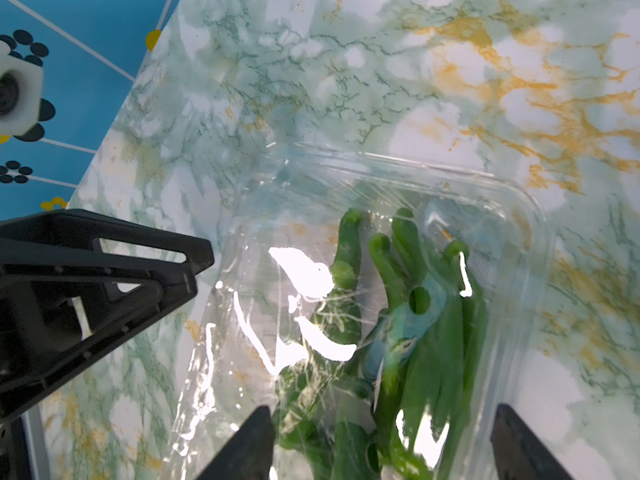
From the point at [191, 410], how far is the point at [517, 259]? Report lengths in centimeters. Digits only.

23.7

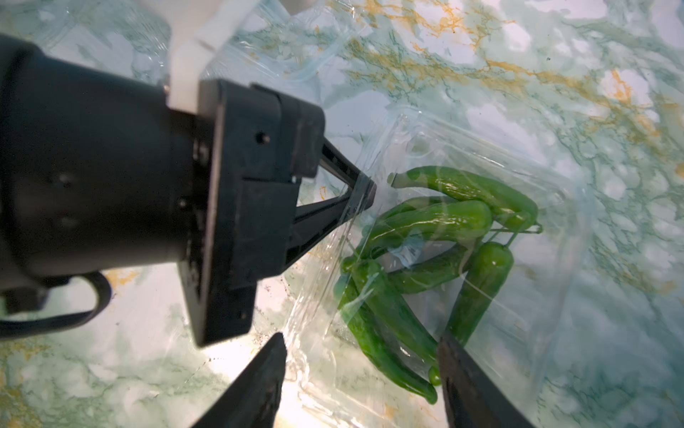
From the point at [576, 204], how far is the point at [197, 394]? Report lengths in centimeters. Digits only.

35.0

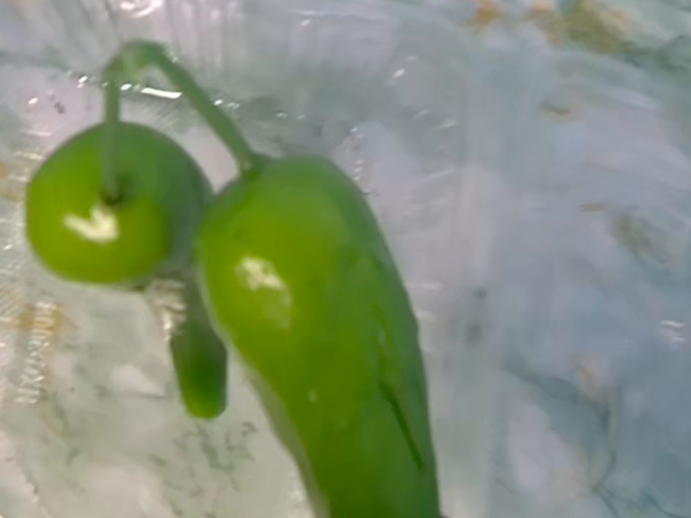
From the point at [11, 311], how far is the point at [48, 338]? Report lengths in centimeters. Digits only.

1.1

